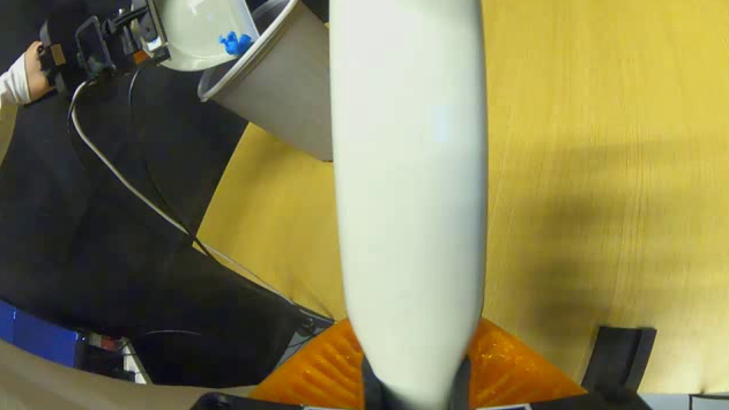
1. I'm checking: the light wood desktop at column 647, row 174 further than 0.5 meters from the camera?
No.
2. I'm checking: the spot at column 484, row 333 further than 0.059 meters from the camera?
Yes.
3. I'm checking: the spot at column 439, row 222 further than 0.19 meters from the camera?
No.
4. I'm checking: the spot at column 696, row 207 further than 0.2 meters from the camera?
Yes.
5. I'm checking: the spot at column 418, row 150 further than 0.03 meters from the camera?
Yes.
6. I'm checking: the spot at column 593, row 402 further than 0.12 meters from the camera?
No.
